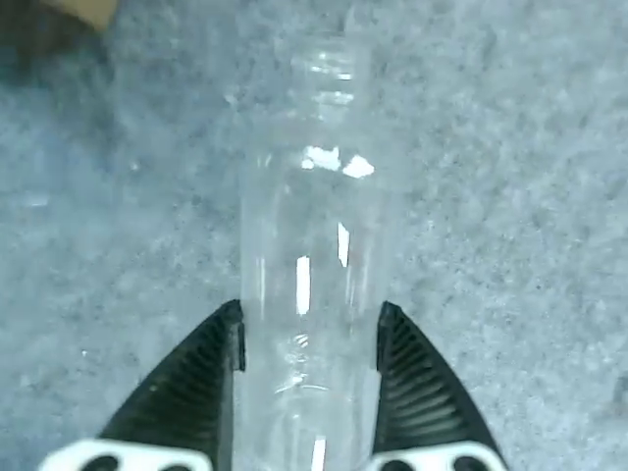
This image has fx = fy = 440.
what is distance of point [399, 41] to the camera
[cm]
15.3
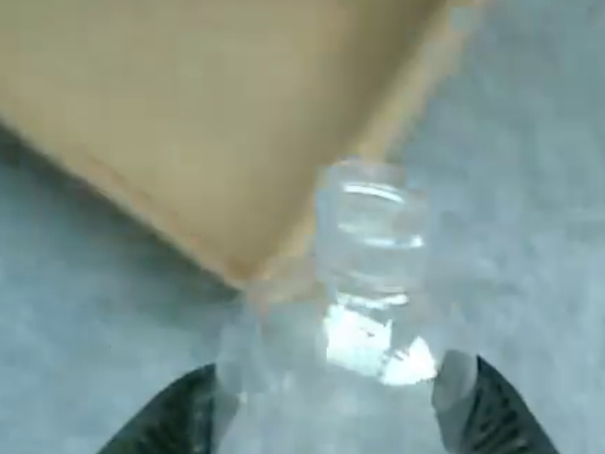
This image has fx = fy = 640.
what is distance of the cardboard box at [168, 87] to the camera
[cm]
22.8
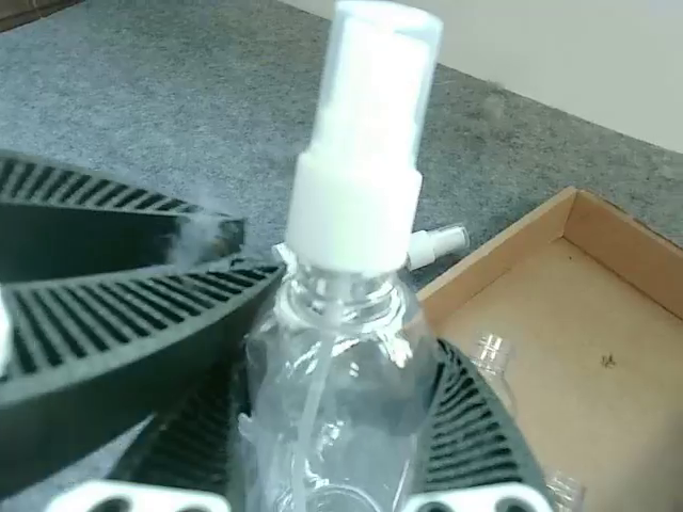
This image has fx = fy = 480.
what is distance of point [578, 300] to the camera
[cm]
29.1
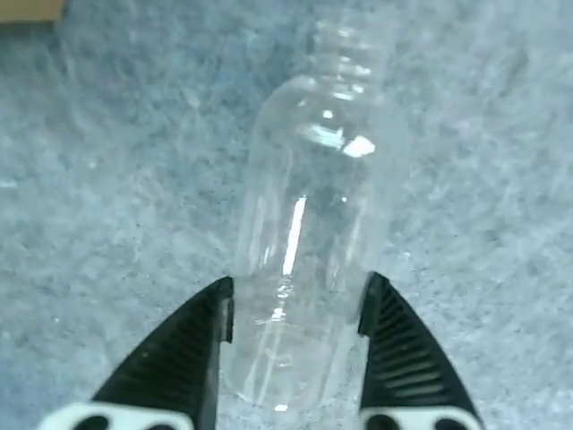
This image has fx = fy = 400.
what is distance of point [558, 298] to the camera
[cm]
14.2
